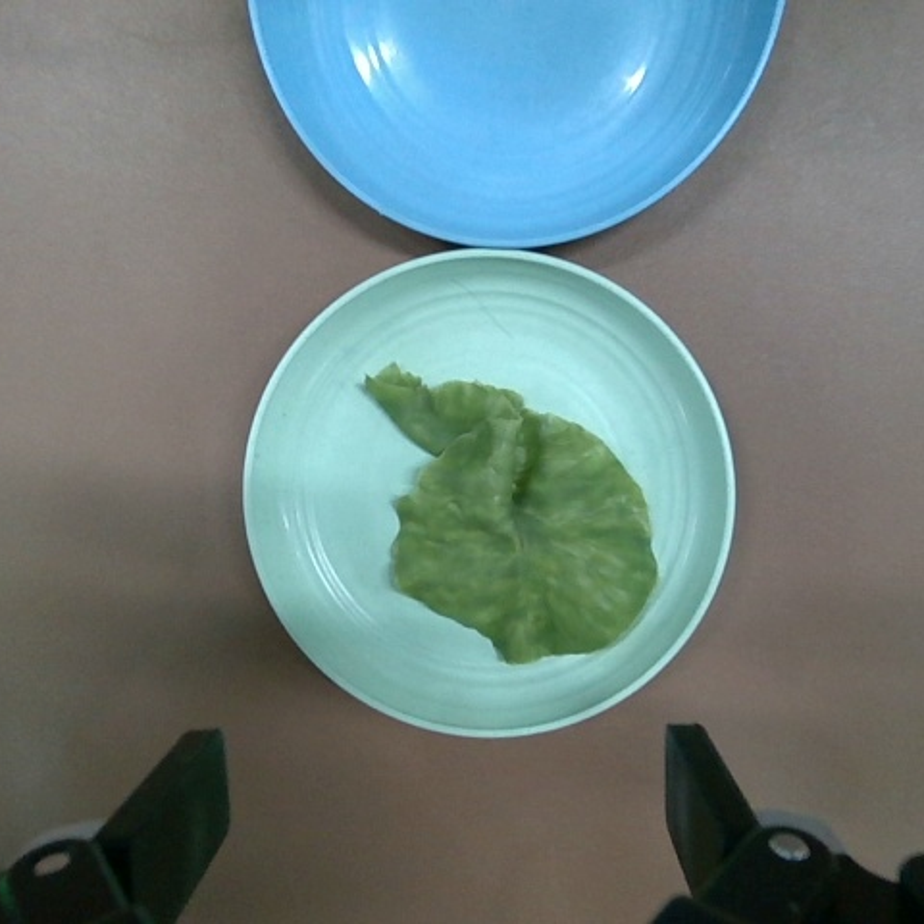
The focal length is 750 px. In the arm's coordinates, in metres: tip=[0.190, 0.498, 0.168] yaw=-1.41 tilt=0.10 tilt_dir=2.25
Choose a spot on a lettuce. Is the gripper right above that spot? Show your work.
Lettuce: pixel (524, 520)
Spot straight below the gripper: (498, 550)
Offset right in the image ≈ 0.011 m
Offset up in the image ≈ 0.011 m
Image right, in the arm's axes = (cos(yaw), sin(yaw)) = (cos(-1.41), sin(-1.41)) = (0.160, -0.987)
Image up, in the arm's axes = (-sin(yaw), cos(yaw)) = (0.987, 0.160)
Move = offset right × image right + offset up × image up = 0.011 × (0.160, -0.987) + 0.011 × (0.987, 0.160) = (0.013, -0.009) m
Target = tip + move = (0.190, 0.498) + (0.013, -0.009) = (0.203, 0.489) m
Distance to move = √(0.013² + (-0.009)²) = 0.016 m
Lined up (within 0.02 m)? 0.016 < 0.02, so yes
